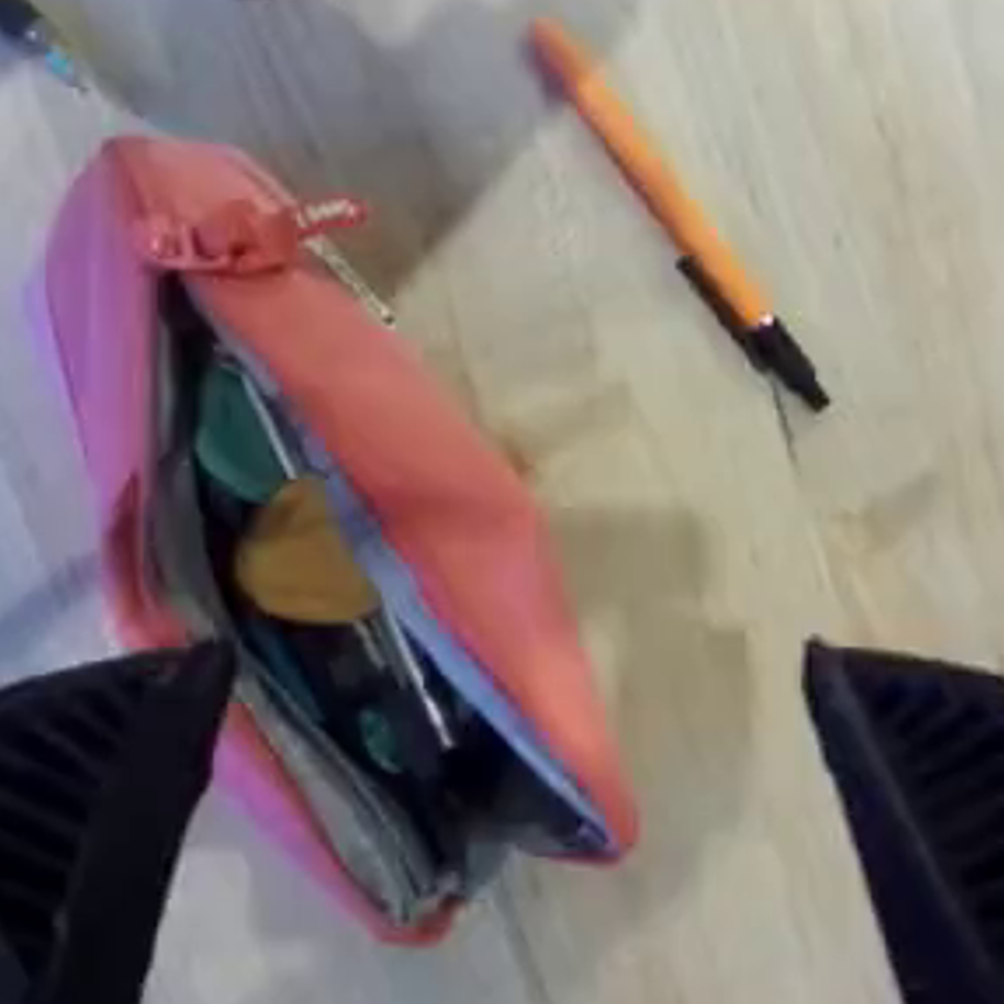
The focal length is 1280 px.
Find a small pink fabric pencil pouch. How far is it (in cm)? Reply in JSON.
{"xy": [194, 295], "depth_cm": 28.4}
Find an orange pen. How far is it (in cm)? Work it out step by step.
Location: (715, 274)
Edge pixels: (537, 21), (813, 408)
Size in pixels = √((813 - 537)² + (408 - 21)²) = 475 px
Physical size ≈ 14.3 cm
Depth = focal length · physical size / size in pixels = 1280 · 14.3 / 475 = 38.5 cm
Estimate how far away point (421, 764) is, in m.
0.366
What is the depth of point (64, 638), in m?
0.375
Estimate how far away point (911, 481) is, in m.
0.414
